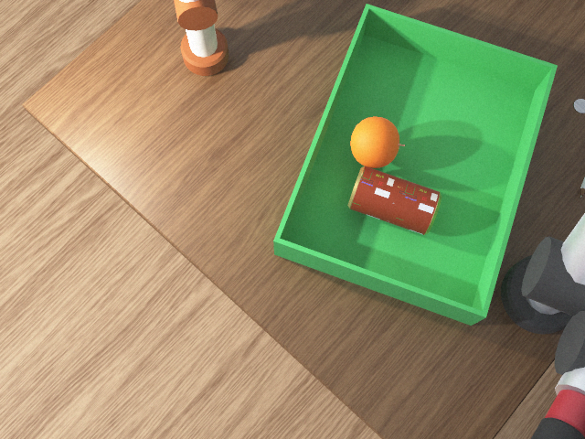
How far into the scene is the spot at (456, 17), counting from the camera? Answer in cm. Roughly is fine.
111cm
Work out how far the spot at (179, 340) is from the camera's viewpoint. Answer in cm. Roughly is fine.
171cm
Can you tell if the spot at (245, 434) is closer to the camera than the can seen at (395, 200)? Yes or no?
no
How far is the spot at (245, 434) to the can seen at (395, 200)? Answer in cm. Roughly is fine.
93cm
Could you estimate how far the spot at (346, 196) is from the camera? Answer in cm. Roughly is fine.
101cm
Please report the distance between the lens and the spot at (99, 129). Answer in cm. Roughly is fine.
104cm
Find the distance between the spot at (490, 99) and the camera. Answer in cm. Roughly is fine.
106cm
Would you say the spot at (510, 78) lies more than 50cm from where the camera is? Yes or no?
yes
